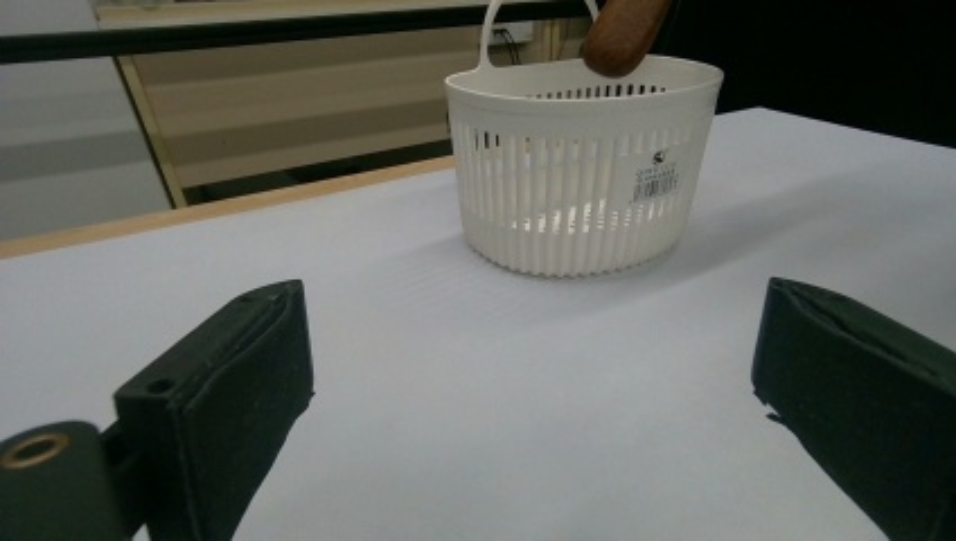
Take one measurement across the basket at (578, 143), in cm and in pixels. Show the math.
Actual size ≈ 14.7 cm
Edge pixels: (450, 118), (694, 193)
Size in pixels = √((694 − 450)² + (193 − 118)²) = 255 px
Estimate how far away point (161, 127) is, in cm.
118.4
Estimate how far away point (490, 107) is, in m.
0.24
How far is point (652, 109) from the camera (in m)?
0.23
